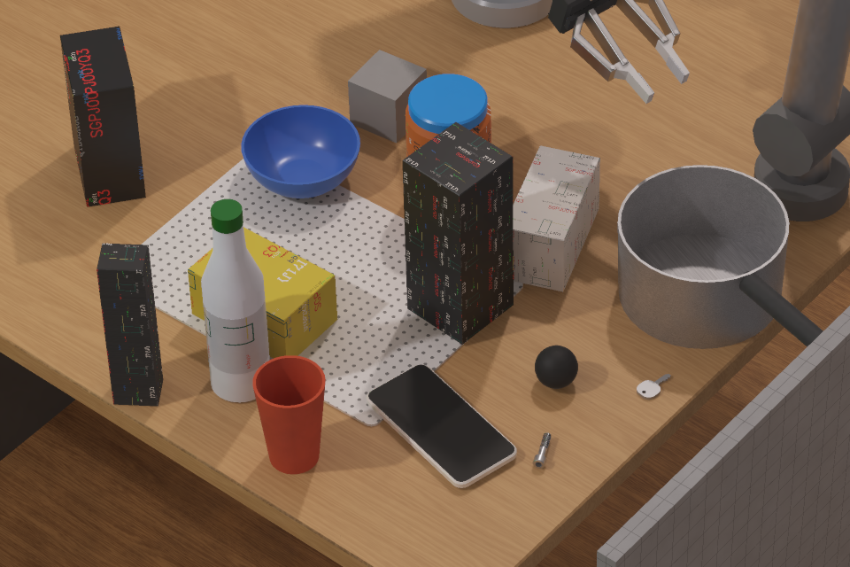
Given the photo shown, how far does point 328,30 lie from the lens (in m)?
3.647

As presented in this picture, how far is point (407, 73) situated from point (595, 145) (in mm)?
214

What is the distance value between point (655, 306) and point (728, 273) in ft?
0.411

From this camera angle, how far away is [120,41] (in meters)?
3.400

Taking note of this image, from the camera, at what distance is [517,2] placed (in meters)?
3.620

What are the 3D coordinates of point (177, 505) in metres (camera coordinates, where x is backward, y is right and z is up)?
(-4.296, -0.322, -0.289)

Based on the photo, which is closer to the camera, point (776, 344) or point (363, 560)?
point (363, 560)

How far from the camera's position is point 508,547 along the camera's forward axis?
3.100m

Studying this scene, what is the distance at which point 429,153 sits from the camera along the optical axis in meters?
3.191

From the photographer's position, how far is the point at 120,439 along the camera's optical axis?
14.375 ft

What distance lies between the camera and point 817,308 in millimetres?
4531

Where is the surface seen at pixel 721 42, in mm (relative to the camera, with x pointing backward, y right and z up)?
(-3619, 325, 265)

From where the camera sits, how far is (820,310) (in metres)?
4.529

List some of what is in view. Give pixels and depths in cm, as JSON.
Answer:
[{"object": "bowl", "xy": [300, 150], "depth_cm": 349.2}, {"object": "key", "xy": [651, 387], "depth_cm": 324.1}]

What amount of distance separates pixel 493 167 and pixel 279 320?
0.860 feet

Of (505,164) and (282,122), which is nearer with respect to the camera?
(505,164)

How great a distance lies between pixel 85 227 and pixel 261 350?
0.319 metres

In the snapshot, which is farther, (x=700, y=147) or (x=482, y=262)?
(x=700, y=147)
